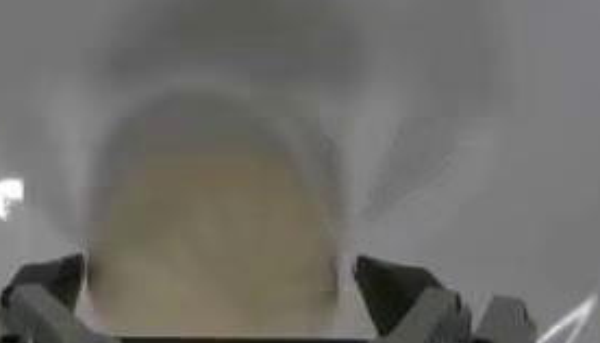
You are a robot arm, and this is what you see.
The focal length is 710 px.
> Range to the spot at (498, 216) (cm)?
Around 27.7cm.
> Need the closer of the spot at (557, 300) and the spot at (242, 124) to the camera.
The spot at (242, 124).
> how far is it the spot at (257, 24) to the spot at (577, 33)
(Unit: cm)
Around 11.5cm.
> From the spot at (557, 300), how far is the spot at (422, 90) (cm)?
Around 9.7cm.
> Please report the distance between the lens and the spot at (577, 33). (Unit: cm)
Around 26.7cm.
